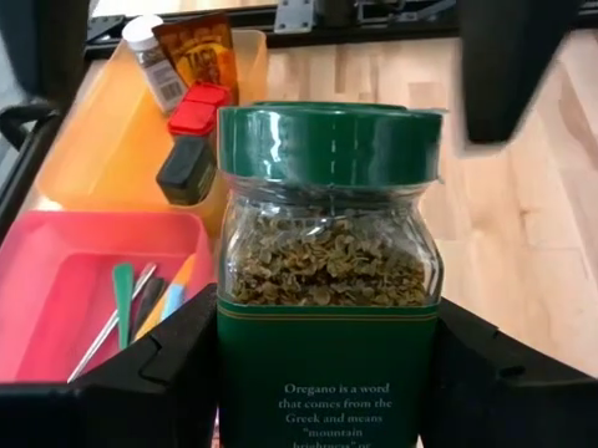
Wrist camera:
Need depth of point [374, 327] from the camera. 2.9in
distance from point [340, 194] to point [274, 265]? 0.6in
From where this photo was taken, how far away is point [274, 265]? 2.7in
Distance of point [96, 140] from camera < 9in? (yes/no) no
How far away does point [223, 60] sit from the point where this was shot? 17.1in
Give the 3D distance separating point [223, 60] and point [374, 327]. 16.7in
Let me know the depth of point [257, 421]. 2.9in
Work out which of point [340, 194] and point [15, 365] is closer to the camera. point [340, 194]
